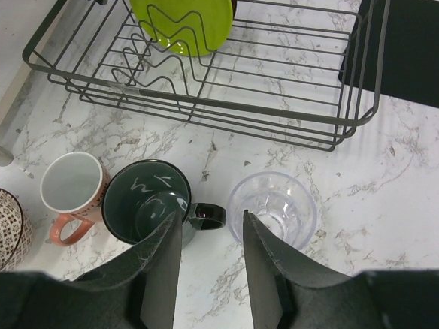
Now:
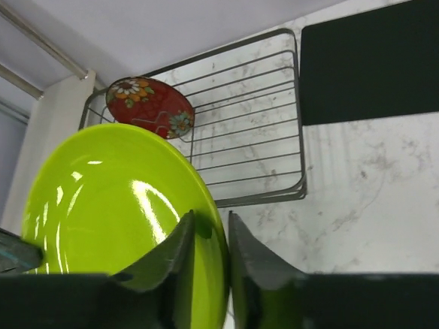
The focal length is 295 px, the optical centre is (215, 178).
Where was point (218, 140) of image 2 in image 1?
[243, 61]
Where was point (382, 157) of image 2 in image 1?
[415, 140]
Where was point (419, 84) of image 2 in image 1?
out of view
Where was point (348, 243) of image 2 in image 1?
[360, 212]
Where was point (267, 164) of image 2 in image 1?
[292, 103]
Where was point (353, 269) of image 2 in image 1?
[359, 238]
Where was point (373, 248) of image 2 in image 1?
[385, 223]
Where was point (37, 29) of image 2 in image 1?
out of view
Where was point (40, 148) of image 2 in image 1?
out of view
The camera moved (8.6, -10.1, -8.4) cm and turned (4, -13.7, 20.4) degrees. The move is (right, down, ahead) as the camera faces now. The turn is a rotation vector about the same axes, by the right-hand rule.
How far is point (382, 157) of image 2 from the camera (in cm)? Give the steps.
In image 1: (415, 140)
Lens distortion: small
Without the rotation = (415, 140) rotated by (-4, 13.7, -20.4) degrees = (504, 60)
Parallax in x = 504 − 382 = 122 px
Pixels from centre = 504 − 215 = 289 px
Depth = (focal length × move right − pixels from centre × move ahead) ÷ parallax = (295 × 8.6 − 289 × (-8.4)) ÷ 122 = (2537 − (-2427.6)) ÷ 122 = 4964.6 ÷ 122 = 40.7 cm
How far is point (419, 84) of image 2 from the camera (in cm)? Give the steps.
In image 1: out of view, so can't triangulate
Depth ≈ 41.9 cm
